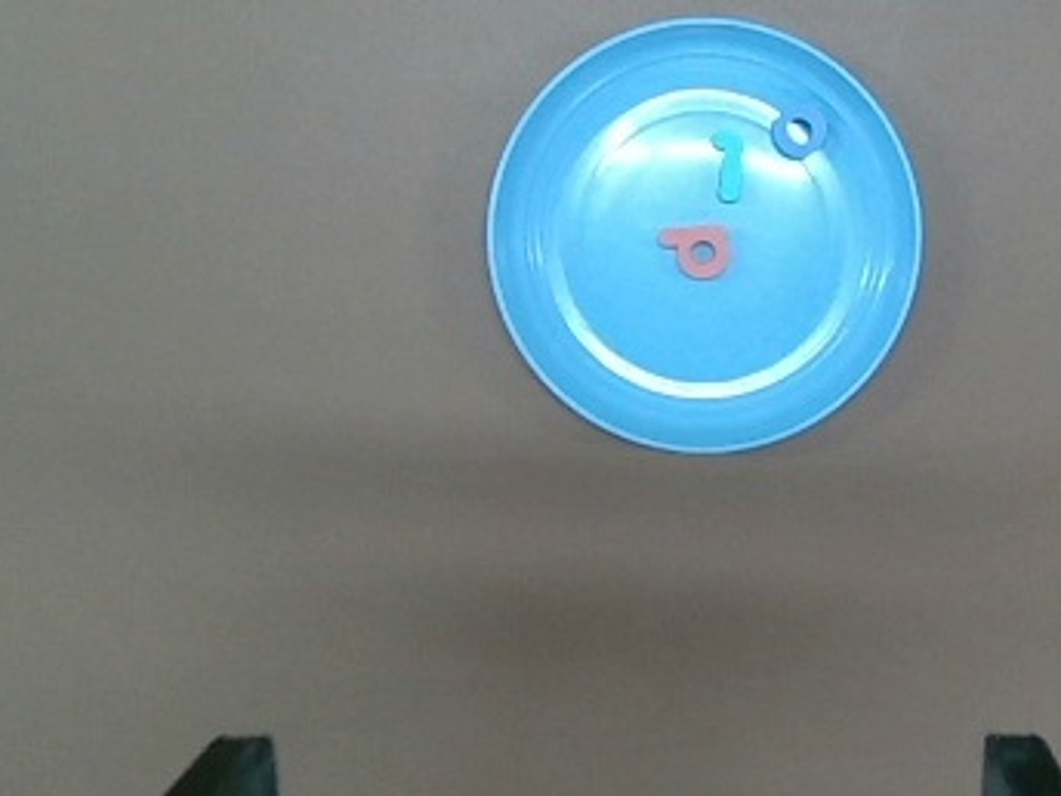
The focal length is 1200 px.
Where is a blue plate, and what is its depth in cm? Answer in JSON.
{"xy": [704, 211], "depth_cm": 56.1}
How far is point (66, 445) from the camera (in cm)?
56.0
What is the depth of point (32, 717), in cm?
56.8
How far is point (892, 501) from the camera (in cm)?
58.0
